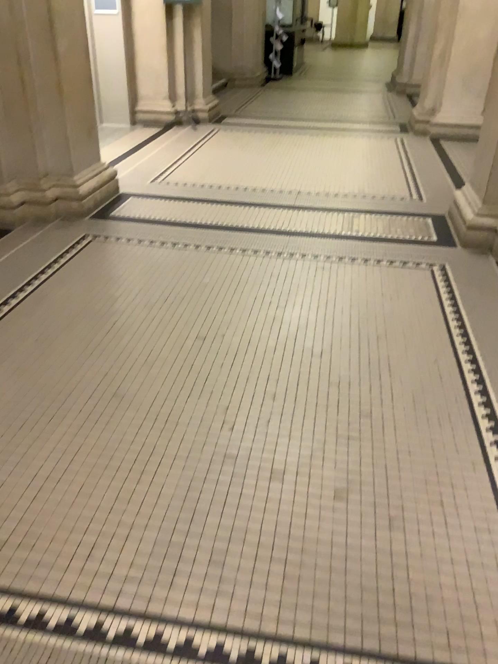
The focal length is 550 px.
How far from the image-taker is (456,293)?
320 cm

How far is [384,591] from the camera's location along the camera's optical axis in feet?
5.04

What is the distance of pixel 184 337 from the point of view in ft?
8.86

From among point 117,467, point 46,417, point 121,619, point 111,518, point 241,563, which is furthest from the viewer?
point 46,417

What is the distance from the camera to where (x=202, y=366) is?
2488 mm

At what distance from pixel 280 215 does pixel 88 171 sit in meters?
1.54

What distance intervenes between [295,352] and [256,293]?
2.12 feet

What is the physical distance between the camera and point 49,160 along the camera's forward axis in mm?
4039

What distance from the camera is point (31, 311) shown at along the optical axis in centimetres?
290

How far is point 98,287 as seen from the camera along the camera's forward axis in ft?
10.4

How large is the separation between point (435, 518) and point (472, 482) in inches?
9.5

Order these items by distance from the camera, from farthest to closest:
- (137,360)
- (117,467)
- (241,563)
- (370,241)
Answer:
(370,241) > (137,360) > (117,467) > (241,563)

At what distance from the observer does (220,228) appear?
159 inches

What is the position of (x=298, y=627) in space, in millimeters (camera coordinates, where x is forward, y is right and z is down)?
(1430, 131, 786)

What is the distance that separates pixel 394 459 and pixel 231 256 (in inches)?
77.1

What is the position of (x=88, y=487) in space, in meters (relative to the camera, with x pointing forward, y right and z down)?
(1.84, -0.53, 0.54)

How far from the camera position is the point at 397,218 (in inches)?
171

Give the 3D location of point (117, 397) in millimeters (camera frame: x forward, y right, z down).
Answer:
(2268, -540, 297)

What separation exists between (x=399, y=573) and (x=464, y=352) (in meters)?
1.33

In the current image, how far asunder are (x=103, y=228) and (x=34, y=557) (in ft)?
9.22

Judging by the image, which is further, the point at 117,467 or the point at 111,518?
the point at 117,467

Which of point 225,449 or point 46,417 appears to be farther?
point 46,417
